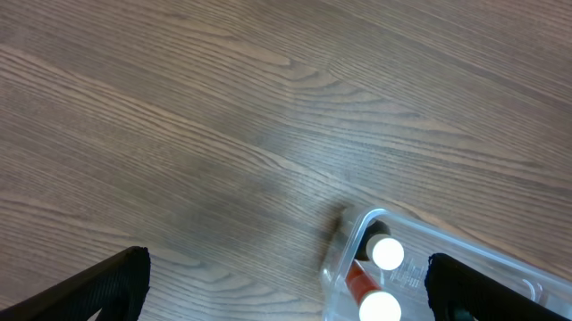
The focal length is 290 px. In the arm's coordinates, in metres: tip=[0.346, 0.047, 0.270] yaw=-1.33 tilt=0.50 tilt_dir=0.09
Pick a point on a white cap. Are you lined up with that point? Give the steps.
White cap: at (386, 306)
Where the gripper would land: (268, 195)
Error right in the picture ≈ 0.094 m
Error up in the picture ≈ -0.081 m
Picture right, in the arm's axes = (cos(yaw), sin(yaw)) = (cos(-1.33), sin(-1.33)) = (0.238, -0.971)
Picture up, in the arm's axes = (-sin(yaw), cos(yaw)) = (0.971, 0.238)
Move = error right × picture right + error up × picture up = 0.094 × (0.238, -0.971) + (-0.081) × (0.971, 0.238) = (-0.056, -0.111) m
Target = tip + move = (0.346, 0.047) + (-0.056, -0.111) = (0.290, -0.064) m
Distance to move = √((-0.056)² + (-0.111)²) = 0.124 m
Lined up (within 0.02 m)? 0.124 ≥ 0.02, so no
